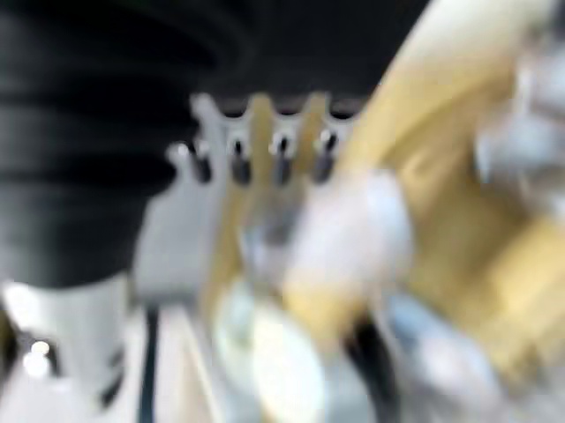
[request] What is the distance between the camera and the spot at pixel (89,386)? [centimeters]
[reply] Somewhere near 15.8cm.
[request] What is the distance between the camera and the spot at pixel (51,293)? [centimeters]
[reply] Somewhere near 8.6cm.
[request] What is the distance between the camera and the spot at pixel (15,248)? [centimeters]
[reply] Somewhere near 7.1cm.
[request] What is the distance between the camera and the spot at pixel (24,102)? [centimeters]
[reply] Somewhere near 5.0cm.
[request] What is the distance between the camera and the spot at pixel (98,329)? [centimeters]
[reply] Somewhere near 13.0cm.
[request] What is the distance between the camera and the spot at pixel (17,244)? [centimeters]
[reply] Somewhere near 7.1cm.
